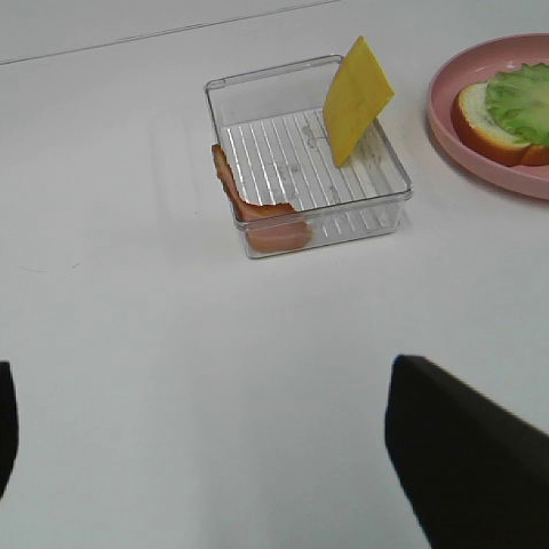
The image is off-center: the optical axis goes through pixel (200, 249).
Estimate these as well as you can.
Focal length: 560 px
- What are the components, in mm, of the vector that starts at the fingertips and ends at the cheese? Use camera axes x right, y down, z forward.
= (135, -164, 362)
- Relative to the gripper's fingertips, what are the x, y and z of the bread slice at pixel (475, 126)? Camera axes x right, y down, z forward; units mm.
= (230, -134, 355)
